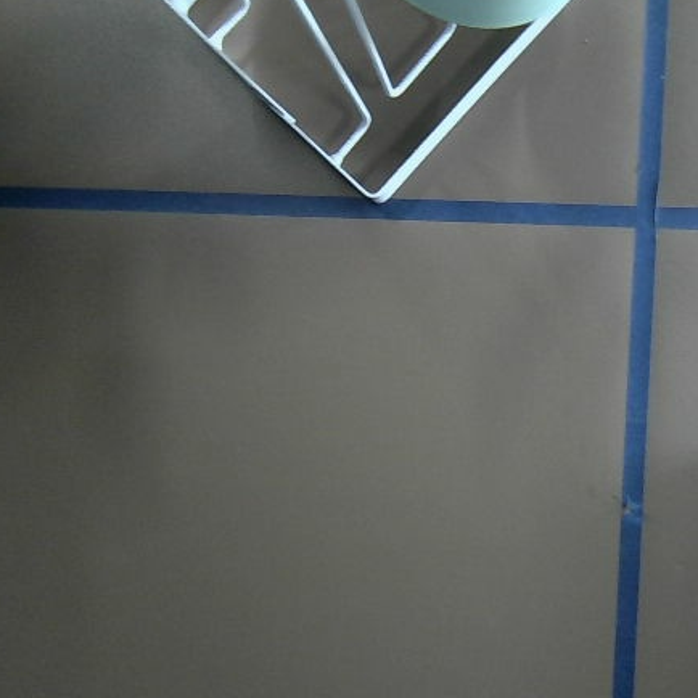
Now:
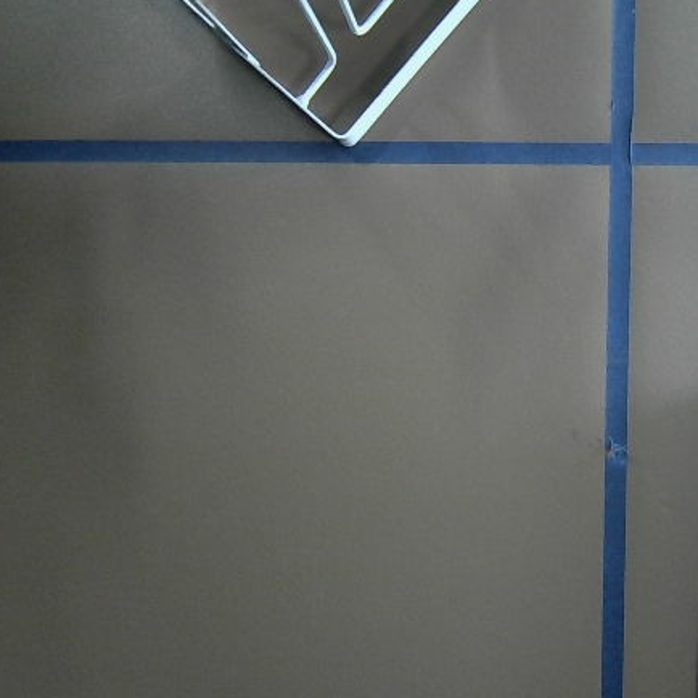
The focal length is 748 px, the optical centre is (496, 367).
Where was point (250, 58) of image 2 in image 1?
[285, 116]
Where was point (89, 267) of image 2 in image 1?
[124, 313]
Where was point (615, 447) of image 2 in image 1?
[631, 505]
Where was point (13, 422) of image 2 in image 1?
[47, 461]
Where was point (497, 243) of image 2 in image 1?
[521, 302]
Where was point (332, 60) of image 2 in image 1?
[366, 120]
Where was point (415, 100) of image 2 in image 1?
[445, 159]
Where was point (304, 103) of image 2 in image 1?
[338, 161]
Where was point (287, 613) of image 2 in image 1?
[305, 655]
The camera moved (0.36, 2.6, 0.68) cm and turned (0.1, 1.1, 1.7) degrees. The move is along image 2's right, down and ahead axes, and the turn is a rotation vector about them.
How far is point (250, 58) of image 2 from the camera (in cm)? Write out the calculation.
Same point in image 1: (285, 116)
Lens distortion: small
Without the rotation = (285, 116) rotated by (-0.1, -1.1, -1.7) degrees = (262, 123)
Disparity in y = 123 - 58 = 65 px
Pixels from centre = 123 - 367 = -244 px
Depth = (focal length * move down - pixels from centre * move ahead) / disparity = (748 * 2.6 - (-244) * 0.68) / 65 = (1944.8 - (-165.92)) / 65 = 2110.72 / 65 = 32.5 cm
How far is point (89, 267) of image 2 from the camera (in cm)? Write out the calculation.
Same point in image 1: (124, 313)
Lens distortion: small
Without the rotation = (124, 313) rotated by (-0.1, -1.1, -1.7) degrees = (105, 325)
Disparity in y = 325 - 267 = 58 px
Pixels from centre = 325 - 367 = -42 px
Depth = (focal length * move down - pixels from centre * move ahead) / disparity = (748 * 2.6 - (-42) * 0.68) / 58 = (1944.8 - (-28.56)) / 58 = 1973.36 / 58 = 34.0 cm
